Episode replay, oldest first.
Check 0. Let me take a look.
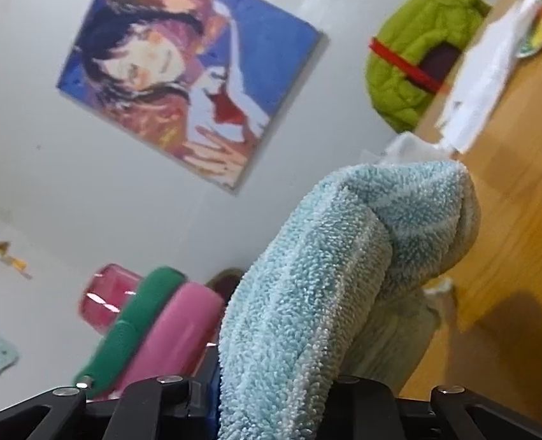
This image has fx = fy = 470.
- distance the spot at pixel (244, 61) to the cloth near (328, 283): 1.68 m
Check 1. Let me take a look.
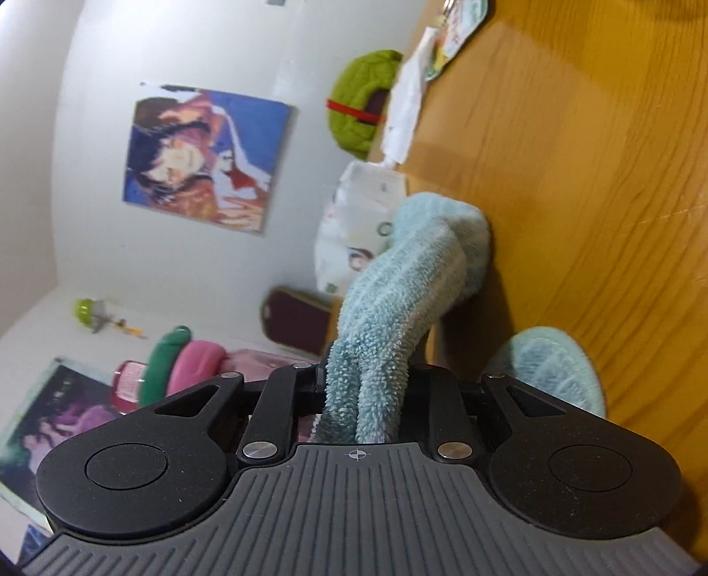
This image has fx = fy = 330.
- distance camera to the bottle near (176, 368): 0.13 m
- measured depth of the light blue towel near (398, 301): 0.11 m
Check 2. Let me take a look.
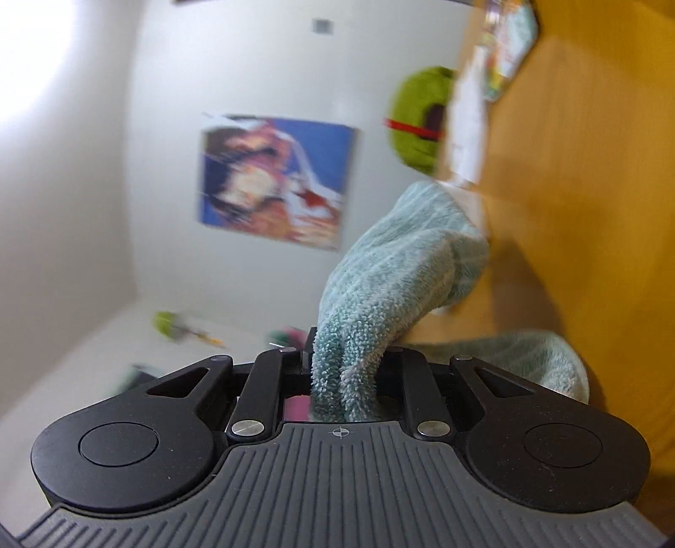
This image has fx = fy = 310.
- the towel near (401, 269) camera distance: 0.11 m
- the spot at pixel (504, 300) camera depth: 0.23 m
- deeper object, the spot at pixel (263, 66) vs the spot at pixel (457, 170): the spot at pixel (263, 66)
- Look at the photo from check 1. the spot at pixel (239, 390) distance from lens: 0.08 m
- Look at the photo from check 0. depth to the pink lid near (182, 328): 0.18 m
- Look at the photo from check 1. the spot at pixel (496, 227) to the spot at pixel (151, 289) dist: 2.13 m
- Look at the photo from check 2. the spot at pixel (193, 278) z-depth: 2.03 m
